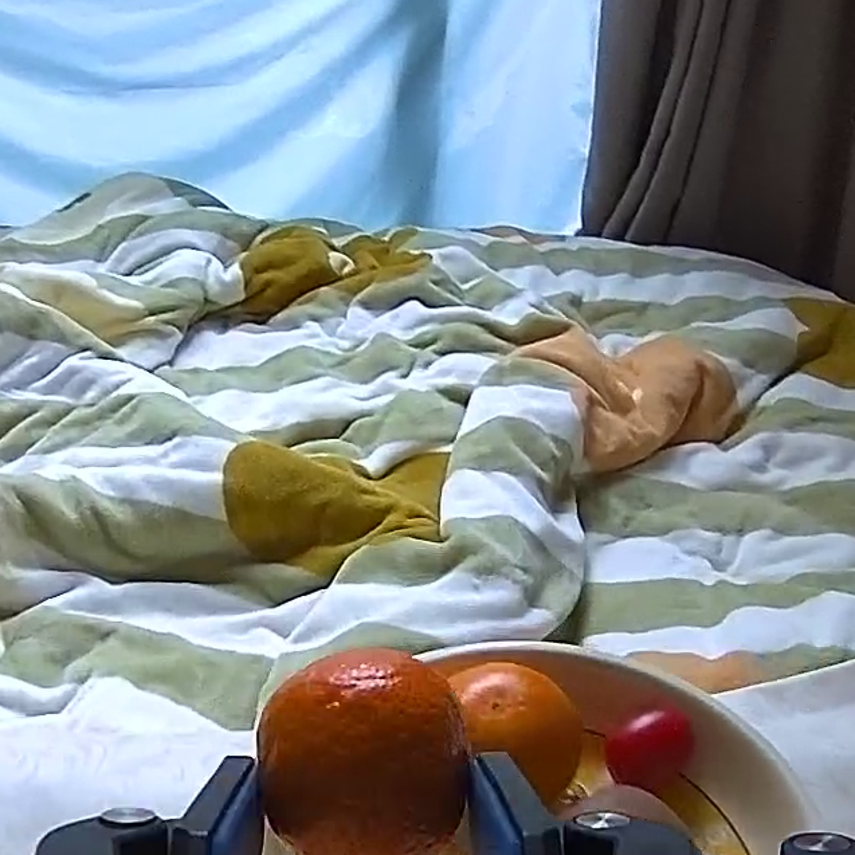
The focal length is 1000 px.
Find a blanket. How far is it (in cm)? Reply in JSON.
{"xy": [149, 448], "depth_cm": 78.9}
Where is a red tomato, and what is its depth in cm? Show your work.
Position in the image: (655, 740)
Endpoints: (613, 776), (689, 721)
Size in pixels = sqrt((689 - 613)**2 + (776 - 721)**2) = 94 px
Actual size ~ 3.5 cm
Distance from the camera = focal length * actual size / size in pixels = 1000 * 3.5 / 94 = 37.2 cm
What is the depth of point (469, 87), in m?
1.389
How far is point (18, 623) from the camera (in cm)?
69.3
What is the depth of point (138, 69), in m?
1.312
